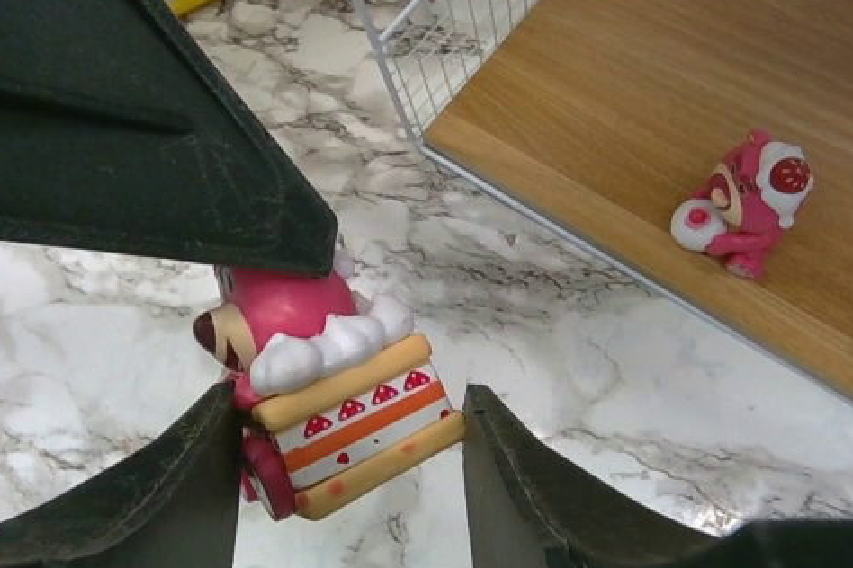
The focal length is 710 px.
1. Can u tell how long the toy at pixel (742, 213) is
2.1 inches
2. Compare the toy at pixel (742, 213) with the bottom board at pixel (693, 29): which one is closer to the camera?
the toy
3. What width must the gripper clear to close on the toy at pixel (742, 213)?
1.4 inches
